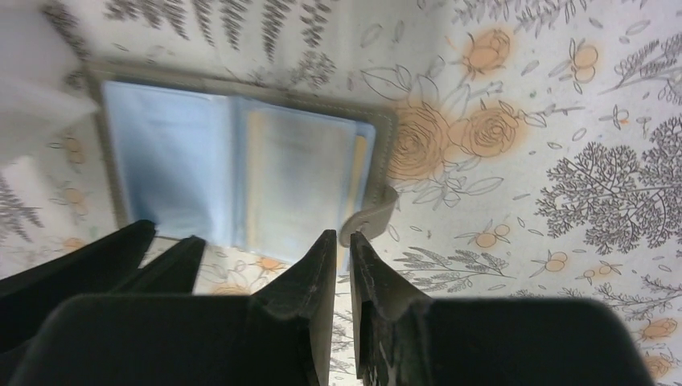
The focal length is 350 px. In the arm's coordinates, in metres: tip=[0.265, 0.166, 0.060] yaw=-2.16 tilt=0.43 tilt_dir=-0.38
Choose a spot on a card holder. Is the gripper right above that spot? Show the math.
Card holder: at (259, 152)
Where the gripper would land: (351, 194)
Offset right in the image ≈ -0.051 m
Offset up in the image ≈ 0.022 m
Image right, in the arm's axes = (cos(yaw), sin(yaw)) = (cos(-2.16), sin(-2.16)) = (-0.556, -0.831)
Image up, in the arm's axes = (-sin(yaw), cos(yaw)) = (0.831, -0.556)
Move = offset right × image right + offset up × image up = -0.051 × (-0.556, -0.831) + 0.022 × (0.831, -0.556) = (0.047, 0.030) m
Goal = tip + move = (0.265, 0.166) + (0.047, 0.030) = (0.312, 0.196) m
Length of the move = √(0.047² + 0.030²) = 0.056 m
Lined up (within 0.02 m)? 0.056 ≥ 0.02, so no
